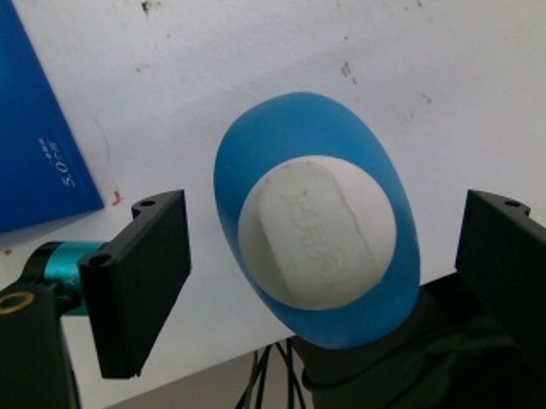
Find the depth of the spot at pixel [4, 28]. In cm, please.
~24.6cm

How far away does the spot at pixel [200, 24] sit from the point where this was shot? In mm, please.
~259mm

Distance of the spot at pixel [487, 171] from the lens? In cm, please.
~25.2cm

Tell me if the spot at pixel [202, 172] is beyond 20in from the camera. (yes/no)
no

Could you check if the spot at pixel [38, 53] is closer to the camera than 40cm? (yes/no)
yes

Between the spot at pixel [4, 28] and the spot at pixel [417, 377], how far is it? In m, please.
~0.445m

